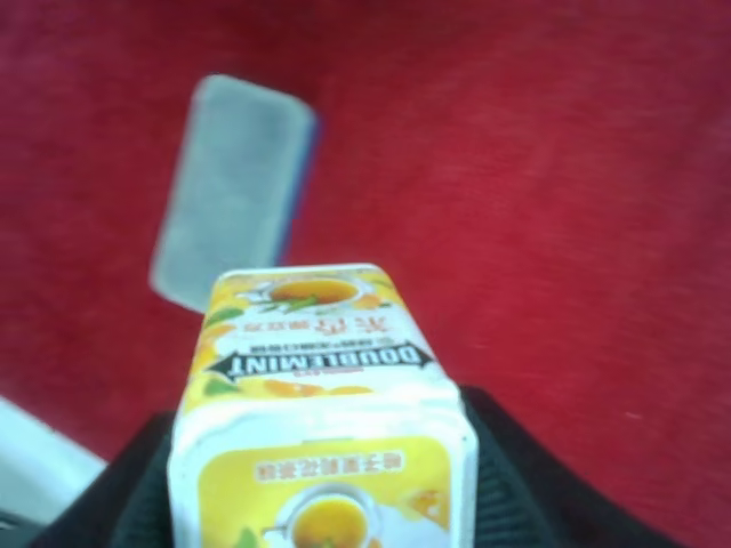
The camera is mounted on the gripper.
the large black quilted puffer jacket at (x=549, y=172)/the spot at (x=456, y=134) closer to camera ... Not visible.
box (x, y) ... (x=320, y=421)
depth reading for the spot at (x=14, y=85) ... 38.5 cm.
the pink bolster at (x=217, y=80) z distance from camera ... Pink bolster not visible.
